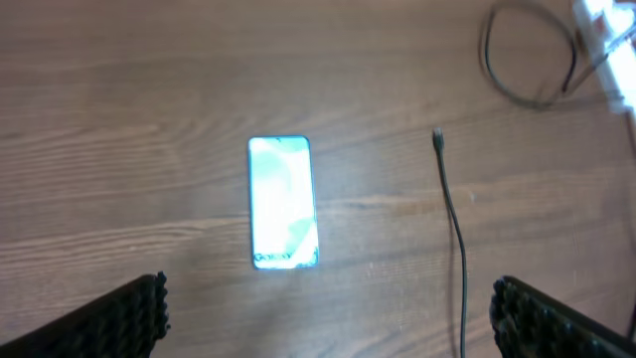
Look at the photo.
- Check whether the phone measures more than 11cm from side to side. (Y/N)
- N
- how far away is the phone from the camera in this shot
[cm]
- approximately 39.2cm
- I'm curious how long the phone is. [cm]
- approximately 15.6cm
